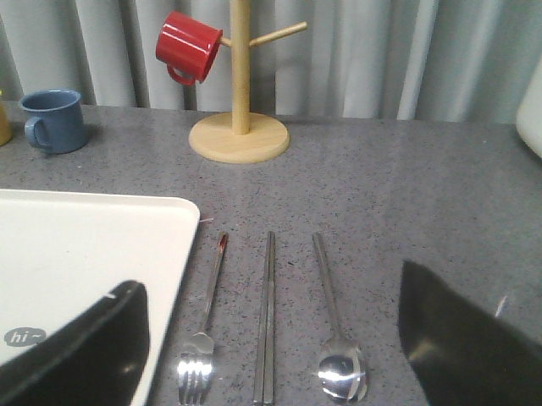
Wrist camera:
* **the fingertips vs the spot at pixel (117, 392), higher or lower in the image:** higher
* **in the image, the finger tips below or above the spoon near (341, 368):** above
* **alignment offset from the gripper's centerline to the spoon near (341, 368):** 51 millimetres right and 165 millimetres down
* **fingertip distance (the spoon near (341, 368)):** 231 millimetres
